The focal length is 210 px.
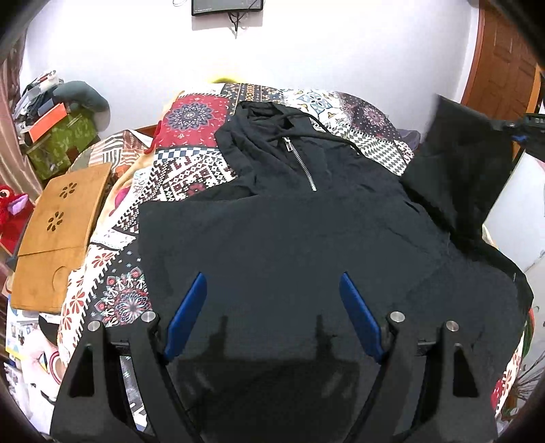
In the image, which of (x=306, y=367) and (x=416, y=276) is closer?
(x=306, y=367)

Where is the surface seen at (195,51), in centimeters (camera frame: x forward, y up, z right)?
(85.0, 97.9, -45.4)

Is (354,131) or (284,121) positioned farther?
(354,131)

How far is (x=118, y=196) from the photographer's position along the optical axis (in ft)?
1.196

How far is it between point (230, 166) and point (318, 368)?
34.4cm

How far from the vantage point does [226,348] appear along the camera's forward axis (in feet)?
0.510

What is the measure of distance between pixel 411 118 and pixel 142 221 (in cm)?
199.0

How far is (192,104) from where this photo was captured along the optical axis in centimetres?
43.1

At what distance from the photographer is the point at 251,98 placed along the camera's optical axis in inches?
20.19

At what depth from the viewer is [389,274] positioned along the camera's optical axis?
8.82 inches

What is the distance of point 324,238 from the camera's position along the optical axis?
0.251 meters

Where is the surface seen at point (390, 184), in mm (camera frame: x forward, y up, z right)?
(336, 66, 213)

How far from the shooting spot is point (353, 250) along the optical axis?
0.244 m

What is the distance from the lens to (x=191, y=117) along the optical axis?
0.409m

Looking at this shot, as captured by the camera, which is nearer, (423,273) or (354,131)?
(423,273)

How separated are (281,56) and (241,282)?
51.15 inches

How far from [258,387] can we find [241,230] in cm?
17.1

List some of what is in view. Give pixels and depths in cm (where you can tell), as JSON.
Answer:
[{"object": "green box", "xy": [61, 140]}, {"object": "wooden lap table", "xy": [58, 225]}, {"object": "red plush toy", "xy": [8, 215]}, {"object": "black zip hoodie", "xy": [290, 239], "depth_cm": 24.4}, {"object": "patterned quilt", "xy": [191, 116], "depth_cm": 41.1}]
